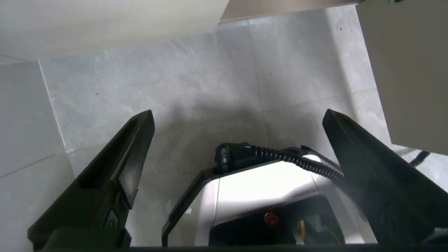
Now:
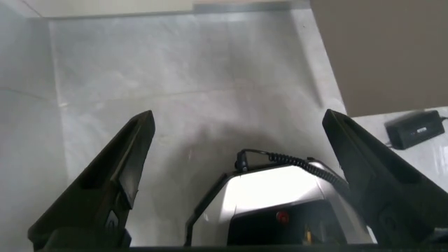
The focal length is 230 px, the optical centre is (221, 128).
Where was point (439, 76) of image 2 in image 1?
out of view
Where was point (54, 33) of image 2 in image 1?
[44, 66]
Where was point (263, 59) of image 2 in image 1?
[294, 74]
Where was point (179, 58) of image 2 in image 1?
[197, 82]
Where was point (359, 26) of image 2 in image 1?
[429, 55]
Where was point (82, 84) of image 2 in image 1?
[88, 124]
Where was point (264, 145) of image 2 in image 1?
hidden
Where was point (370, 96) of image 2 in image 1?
[428, 134]
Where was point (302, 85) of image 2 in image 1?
[336, 101]
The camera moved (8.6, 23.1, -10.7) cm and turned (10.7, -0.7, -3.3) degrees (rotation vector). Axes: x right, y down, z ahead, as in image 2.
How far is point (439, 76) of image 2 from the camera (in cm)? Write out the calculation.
Match in image 1: out of view, so can't triangulate
Estimated depth ≈ 46.4 cm
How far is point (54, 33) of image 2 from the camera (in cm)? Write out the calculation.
Match in image 1: (44, 66)
Lens distortion: small
With the camera's turn undone = (44, 66) rotated by (-10.7, 0.7, 3.3) degrees = (57, 101)
Disparity in y = 101 - 33 = 68 px
Pixels from centre = 101 - 128 = -27 px
Depth = (focal length × move down - pixels from centre × move ahead) / disparity = (230 × 23.1 - (-27) × (-10.7)) / 68 = (5313 - 288.9) / 68 = 5024.1 / 68 = 73.9 cm
